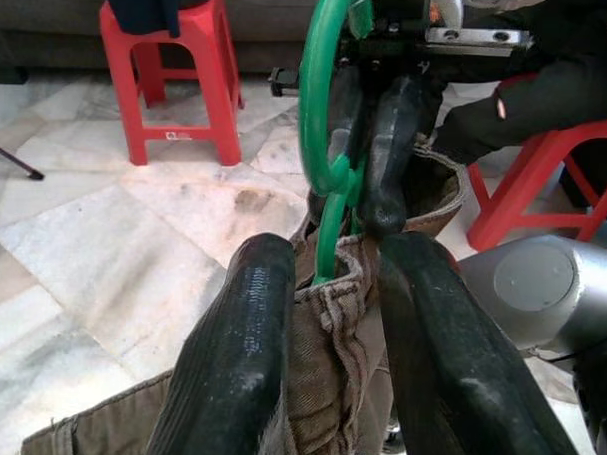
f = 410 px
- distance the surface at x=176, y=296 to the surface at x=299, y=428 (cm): 93.7
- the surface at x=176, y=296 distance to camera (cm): 96.9
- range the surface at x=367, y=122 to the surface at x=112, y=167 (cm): 120.9
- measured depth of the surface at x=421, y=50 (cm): 17.8
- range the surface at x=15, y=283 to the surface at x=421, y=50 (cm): 109.2
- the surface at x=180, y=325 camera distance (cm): 92.4
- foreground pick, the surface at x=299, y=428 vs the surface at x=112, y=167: surface at x=299, y=428
